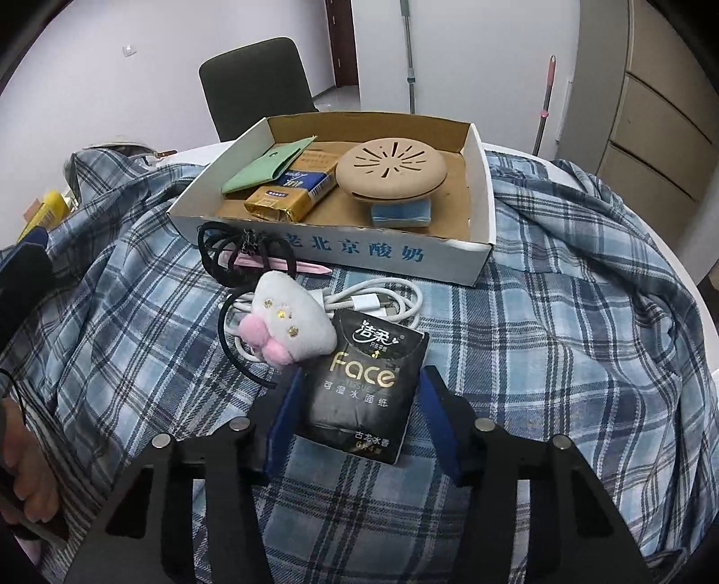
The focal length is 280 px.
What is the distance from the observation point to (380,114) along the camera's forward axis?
0.24m

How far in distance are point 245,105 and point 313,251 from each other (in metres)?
0.95

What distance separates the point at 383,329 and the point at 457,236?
108 mm

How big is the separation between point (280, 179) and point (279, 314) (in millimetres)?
158

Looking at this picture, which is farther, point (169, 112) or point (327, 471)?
point (169, 112)

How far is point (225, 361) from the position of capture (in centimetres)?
14.1

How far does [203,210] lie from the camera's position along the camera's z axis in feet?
0.72

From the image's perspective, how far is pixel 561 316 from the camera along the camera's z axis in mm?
149

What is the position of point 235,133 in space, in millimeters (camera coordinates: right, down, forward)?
(-470, -639, 841)

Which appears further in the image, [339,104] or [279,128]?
[339,104]

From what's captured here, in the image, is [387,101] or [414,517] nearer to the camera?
[414,517]

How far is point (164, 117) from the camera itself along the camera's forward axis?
3.847ft

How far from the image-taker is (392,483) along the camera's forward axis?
10.9 cm

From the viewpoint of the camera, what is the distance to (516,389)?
0.420ft

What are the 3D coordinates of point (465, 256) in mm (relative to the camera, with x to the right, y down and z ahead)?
(60, -24, 145)

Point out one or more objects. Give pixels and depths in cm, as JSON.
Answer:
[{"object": "box", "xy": [342, 258], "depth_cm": 17.7}, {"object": "plaid cloth", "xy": [562, 360], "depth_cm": 12.3}, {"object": "round tan lid", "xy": [391, 169], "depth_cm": 18.0}, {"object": "tissue pack", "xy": [366, 387], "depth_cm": 11.4}, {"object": "gold packet", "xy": [292, 198], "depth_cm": 19.9}]

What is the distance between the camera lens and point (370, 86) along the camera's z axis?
1.00 m

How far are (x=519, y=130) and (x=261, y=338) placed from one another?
1.36 m
